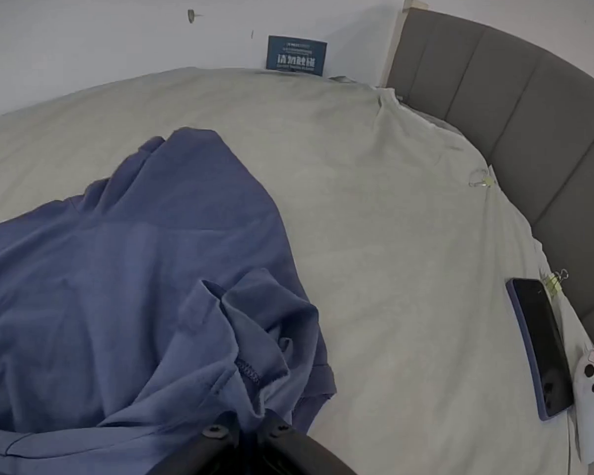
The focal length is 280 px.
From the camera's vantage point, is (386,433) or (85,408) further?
(386,433)

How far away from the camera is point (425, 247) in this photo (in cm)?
27.6

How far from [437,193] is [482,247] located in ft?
0.319

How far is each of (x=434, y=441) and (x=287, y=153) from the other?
34.1cm

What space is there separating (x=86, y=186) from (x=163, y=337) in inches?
8.98

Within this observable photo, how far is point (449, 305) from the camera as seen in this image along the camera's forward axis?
23.3 centimetres

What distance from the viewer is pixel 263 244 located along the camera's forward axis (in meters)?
0.229

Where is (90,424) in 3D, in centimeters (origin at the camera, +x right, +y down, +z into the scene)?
(-12.8, 11.3, 11.4)

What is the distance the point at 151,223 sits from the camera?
0.733 feet

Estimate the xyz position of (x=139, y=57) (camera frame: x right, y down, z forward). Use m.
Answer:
(-0.426, -0.560, 0.645)

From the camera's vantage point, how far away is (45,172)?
0.278 m

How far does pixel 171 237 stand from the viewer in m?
0.218

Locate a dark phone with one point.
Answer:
(539,350)

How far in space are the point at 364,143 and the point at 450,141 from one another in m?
0.190

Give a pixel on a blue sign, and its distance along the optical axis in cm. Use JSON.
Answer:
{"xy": [297, 56], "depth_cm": 76.6}

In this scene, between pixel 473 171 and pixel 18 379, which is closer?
pixel 18 379

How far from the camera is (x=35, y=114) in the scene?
0.447m

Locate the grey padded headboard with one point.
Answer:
[574, 167]

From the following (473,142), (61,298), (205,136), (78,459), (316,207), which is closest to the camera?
(78,459)

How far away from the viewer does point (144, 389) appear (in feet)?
0.411
